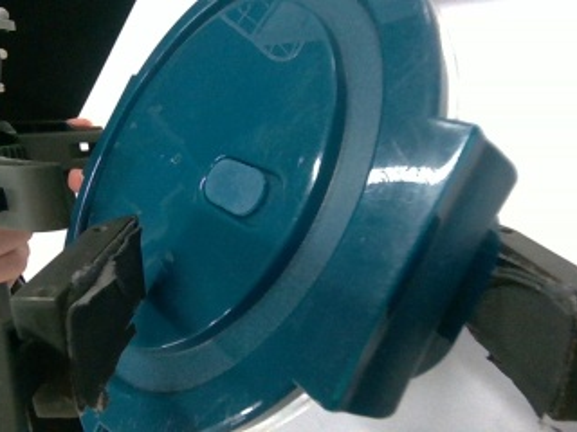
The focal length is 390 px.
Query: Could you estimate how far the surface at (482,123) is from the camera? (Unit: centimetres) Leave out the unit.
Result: 14
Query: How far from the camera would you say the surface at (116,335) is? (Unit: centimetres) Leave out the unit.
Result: 7
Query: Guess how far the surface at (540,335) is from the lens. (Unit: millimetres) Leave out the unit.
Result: 67
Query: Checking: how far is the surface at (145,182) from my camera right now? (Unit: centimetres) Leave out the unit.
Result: 12
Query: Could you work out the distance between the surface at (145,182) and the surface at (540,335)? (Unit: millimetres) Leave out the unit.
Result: 106
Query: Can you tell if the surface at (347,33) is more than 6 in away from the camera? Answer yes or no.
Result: No.
